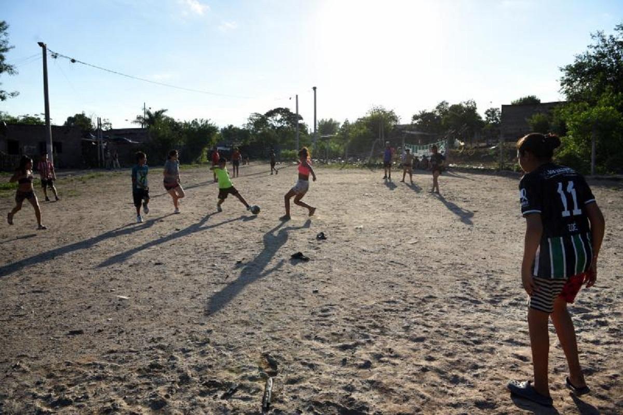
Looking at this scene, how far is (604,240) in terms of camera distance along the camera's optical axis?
7531 mm

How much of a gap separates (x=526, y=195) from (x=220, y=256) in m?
5.10

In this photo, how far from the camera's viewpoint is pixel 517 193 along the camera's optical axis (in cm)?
1467

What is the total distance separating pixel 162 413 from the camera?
2.83m

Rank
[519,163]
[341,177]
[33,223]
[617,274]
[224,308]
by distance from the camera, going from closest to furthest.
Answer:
[519,163], [224,308], [617,274], [33,223], [341,177]

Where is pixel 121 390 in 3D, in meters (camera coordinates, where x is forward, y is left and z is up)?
(3.09, 1.34, -1.29)

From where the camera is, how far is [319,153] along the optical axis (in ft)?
168

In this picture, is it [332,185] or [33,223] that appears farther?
[332,185]

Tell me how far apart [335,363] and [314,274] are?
2461 mm

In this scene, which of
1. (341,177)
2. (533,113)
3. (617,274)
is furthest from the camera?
(533,113)

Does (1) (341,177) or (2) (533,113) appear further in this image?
(2) (533,113)

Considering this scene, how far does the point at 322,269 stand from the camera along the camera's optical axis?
6098 millimetres

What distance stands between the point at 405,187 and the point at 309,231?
401 inches

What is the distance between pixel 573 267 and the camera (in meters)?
2.72

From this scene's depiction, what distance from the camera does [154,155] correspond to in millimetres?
42375

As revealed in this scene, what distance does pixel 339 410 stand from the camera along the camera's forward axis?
2.84 metres

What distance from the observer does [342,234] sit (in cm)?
855

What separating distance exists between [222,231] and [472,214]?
612cm

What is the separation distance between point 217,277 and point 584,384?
418 centimetres

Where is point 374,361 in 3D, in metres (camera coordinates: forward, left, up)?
(3.45, -0.50, -1.22)

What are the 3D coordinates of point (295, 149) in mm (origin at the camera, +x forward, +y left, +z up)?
(61156, 2214, 8165)

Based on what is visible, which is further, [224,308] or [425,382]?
[224,308]

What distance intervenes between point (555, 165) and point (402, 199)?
37.2ft
